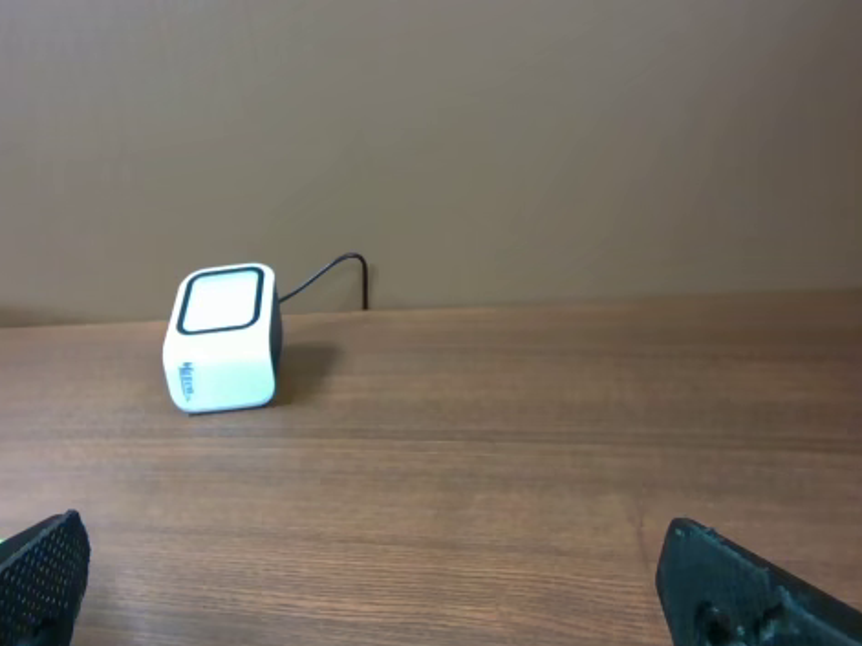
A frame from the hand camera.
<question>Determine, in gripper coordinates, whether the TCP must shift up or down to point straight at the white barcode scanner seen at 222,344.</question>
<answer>Down.</answer>
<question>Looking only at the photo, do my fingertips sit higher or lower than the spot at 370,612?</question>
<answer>Higher.</answer>
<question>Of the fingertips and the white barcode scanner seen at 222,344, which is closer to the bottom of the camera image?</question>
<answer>The fingertips.</answer>
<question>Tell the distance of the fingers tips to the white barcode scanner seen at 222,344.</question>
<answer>Approx. 40.4 centimeters.</answer>
